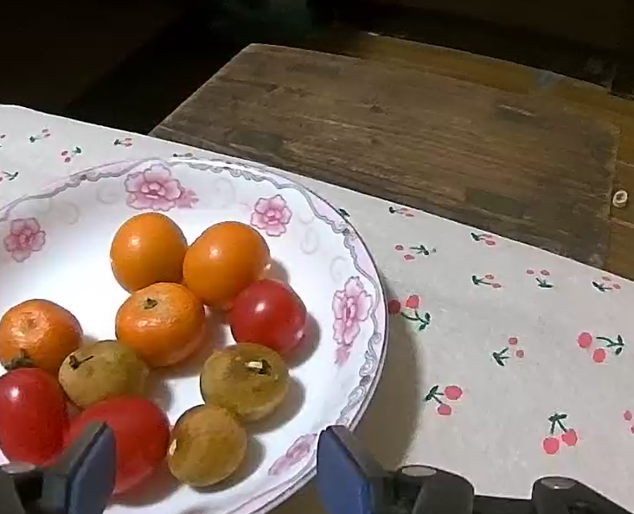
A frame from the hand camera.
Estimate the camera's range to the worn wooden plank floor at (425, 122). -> 0.389 m
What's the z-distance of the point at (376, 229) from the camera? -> 0.289 m
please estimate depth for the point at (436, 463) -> 0.214 m
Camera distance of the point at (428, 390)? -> 0.236 m
